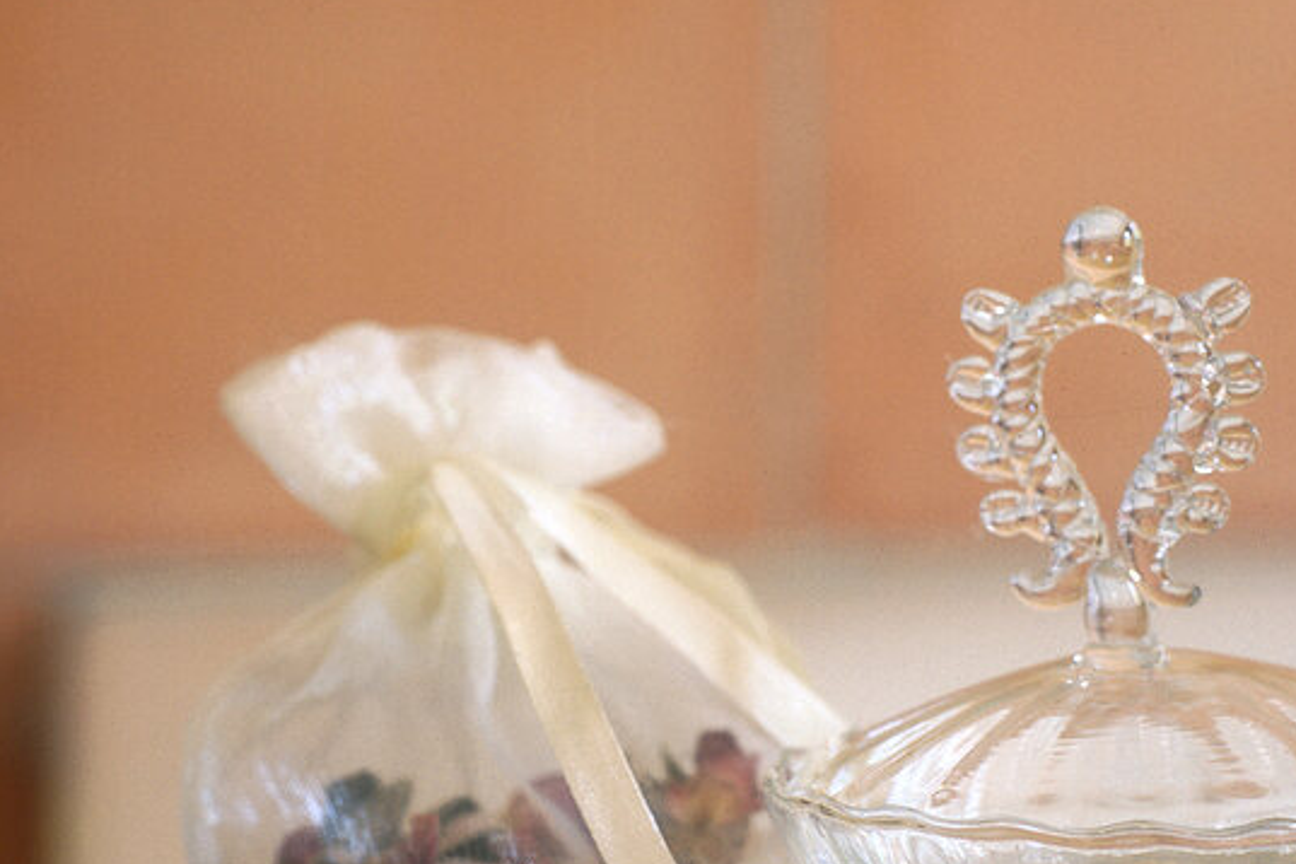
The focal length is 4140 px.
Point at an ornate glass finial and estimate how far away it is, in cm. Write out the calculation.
Position in the image: (1166, 457)
Endpoints: (1104, 208), (1108, 638)
Size in the image = √((1108 − 1104)² + (638 − 208)²) = 430 px
Physical size ≈ 5.0 cm
Distance from the camera = focal length × physical size / size in the image = 4140 × 5.0 / 430 = 48.1 cm
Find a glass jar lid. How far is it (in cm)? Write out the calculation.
Position in the image: (1128, 679)
Endpoints: (1070, 228), (1191, 838)
Size in the image = √((1191 − 1070)² + (838 − 228)²) = 622 px
Physical size ≈ 7.1 cm
Distance from the camera = focal length × physical size / size in the image = 4140 × 7.1 / 622 = 47.3 cm
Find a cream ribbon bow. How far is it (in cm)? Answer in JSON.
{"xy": [573, 703], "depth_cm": 50.8}
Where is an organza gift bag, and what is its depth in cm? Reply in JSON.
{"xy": [481, 739], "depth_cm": 52.2}
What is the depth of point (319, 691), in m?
0.534
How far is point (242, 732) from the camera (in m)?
0.530
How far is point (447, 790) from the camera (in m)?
0.518
